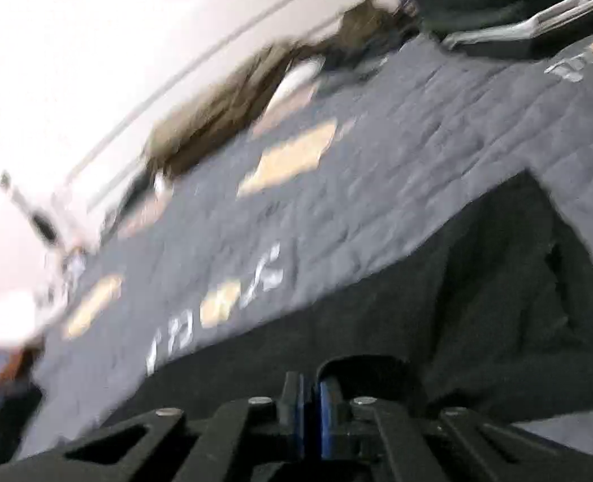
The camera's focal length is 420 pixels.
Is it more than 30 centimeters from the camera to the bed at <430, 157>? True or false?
true

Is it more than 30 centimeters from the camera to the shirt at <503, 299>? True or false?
false

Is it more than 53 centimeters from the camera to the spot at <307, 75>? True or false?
true

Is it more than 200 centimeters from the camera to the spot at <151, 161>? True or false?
false

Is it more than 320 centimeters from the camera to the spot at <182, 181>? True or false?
false

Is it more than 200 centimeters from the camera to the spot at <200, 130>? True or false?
false

